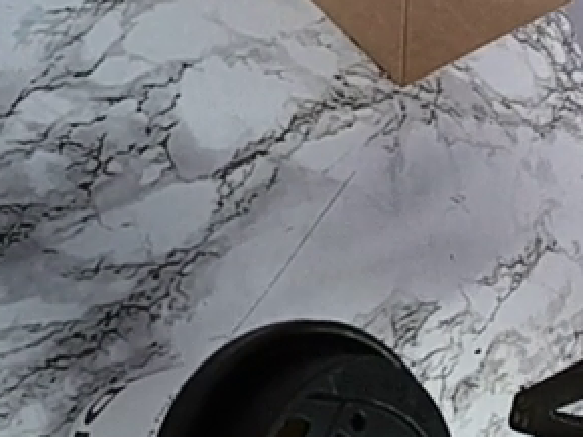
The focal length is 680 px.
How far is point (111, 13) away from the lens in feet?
0.912

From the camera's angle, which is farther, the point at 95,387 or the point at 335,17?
the point at 335,17

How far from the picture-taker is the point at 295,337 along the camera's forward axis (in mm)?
157

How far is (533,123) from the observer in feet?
1.539

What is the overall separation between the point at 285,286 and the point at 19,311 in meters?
0.120

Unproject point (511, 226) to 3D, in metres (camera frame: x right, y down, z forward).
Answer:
(0.141, 0.005, 0.422)

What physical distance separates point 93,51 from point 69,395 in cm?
13.9

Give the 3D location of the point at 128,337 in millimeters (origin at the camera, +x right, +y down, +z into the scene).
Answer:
(-62, 45, 252)

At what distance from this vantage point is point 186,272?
10.74 inches

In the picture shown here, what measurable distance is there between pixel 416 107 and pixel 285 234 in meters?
0.131

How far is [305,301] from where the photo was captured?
0.308 m

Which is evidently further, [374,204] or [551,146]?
[551,146]

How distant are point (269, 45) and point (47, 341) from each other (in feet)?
0.588

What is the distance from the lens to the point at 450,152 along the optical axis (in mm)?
398

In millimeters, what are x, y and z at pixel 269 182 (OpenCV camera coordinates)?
(-10, -16, 309)

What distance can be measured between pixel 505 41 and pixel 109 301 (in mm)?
355

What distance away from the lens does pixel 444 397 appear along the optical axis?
1.150 ft

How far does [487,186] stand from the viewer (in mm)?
414

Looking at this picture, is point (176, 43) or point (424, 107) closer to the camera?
point (176, 43)

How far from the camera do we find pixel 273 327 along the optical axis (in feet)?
0.515

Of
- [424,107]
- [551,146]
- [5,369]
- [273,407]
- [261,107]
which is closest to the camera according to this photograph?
[273,407]

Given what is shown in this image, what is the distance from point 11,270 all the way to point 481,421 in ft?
0.877

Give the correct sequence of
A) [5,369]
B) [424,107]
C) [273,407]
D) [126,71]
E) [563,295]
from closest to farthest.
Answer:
1. [273,407]
2. [5,369]
3. [126,71]
4. [424,107]
5. [563,295]
